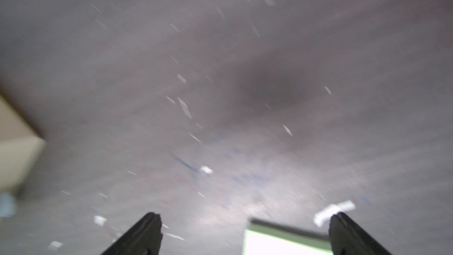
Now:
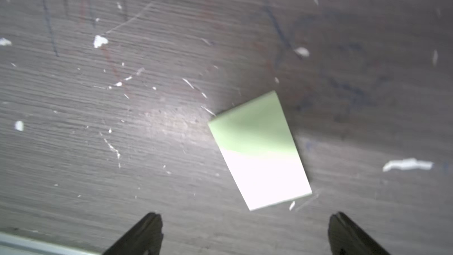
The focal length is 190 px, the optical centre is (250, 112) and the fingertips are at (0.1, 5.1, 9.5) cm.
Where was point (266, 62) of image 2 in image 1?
[190, 187]
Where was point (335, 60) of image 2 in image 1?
[228, 164]
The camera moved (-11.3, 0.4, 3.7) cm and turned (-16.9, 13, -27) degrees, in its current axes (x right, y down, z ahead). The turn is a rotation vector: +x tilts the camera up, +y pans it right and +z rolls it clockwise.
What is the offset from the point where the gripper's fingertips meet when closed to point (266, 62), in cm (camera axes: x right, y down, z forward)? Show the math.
Match in image 1: (190, 187)
Lens distortion: small
Corrected for the turn = (190, 187) rotated by (16.9, -13, 27) degrees = (126, 87)
Shift in x = 126 - 266 = -140 px
Pixels from centre = 126 - 250 = -124 px
Depth = (focal length × move right - pixels from centre × move ahead) / shift = (190 × (-11.3) - (-124) × 3.7) / (-140) = (-2147 - (-458.8)) / (-140) = -1688.2 / (-140) = 12.1 cm
Right of the camera ≈ 1.0 cm
Down from the camera ≈ -3.0 cm
From the fingertips = (right, down, depth) - fingertips = (1.0, -3.0, 12.1) - (0.1, 5.1, 9.5) = (0.9, -8.1, 2.6) cm
Between the fingers? no
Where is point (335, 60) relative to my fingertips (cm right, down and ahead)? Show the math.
Match in image 1: (228, 164)
Lens distortion: small
Corrected for the turn = (228, 164) rotated by (16.9, -13, 27) degrees = (176, 83)
Shift in x = 176 - 335 = -159 px
Pixels from centre = 176 - 250 = -74 px
Depth = (focal length × move right - pixels from centre × move ahead) / shift = (190 × (-11.3) - (-74) × 3.7) / (-159) = (-2147 - (-273.8)) / (-159) = -1873.2 / (-159) = 11.8 cm
Right of the camera ≈ 5.3 cm
Down from the camera ≈ -3.0 cm
From the fingertips = (right, down, depth) - fingertips = (5.3, -3.0, 11.8) - (0.1, 5.1, 9.5) = (5.2, -8.1, 2.3) cm
Between the fingers? no
